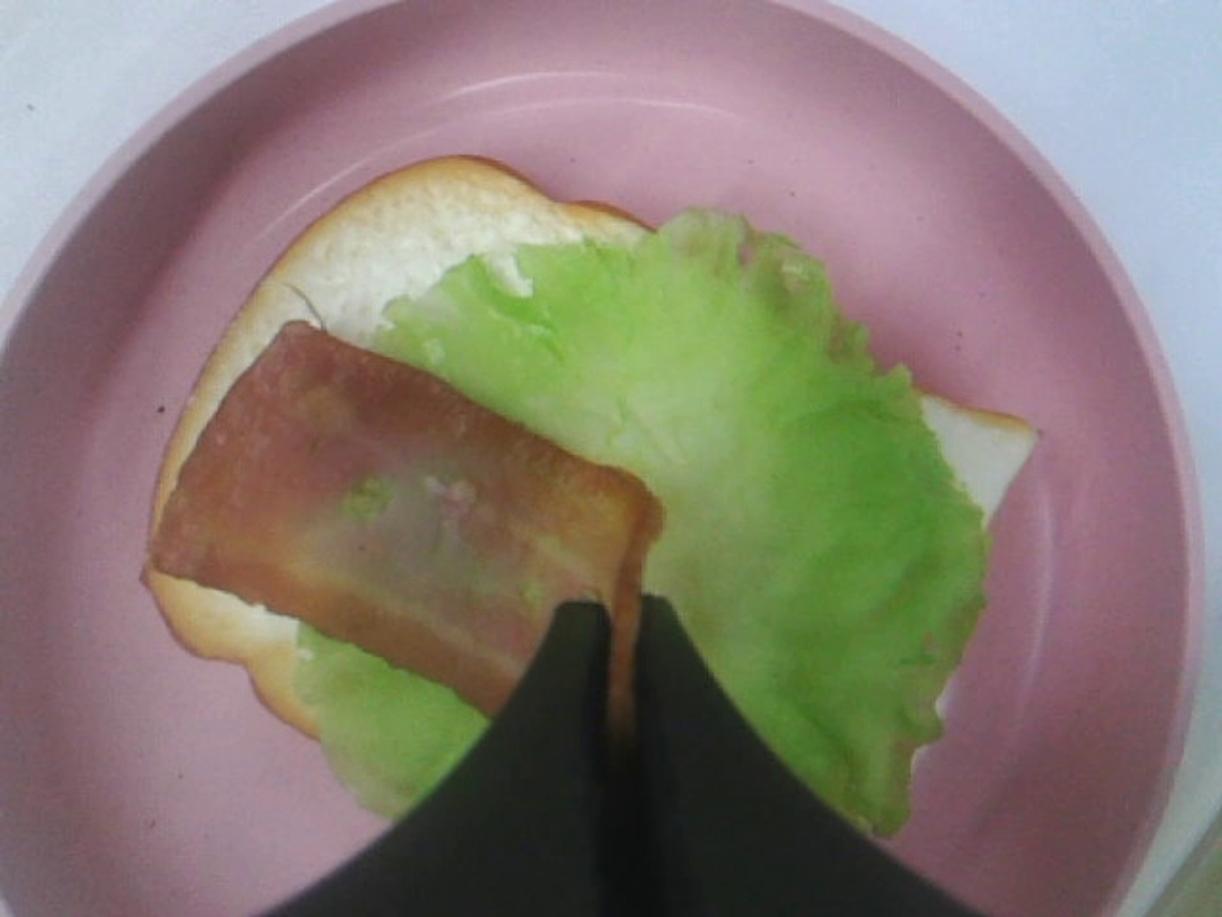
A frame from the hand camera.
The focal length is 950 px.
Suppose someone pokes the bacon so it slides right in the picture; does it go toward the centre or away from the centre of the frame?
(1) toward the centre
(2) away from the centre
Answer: (1)
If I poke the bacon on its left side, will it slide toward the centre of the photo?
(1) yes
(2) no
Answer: (1)
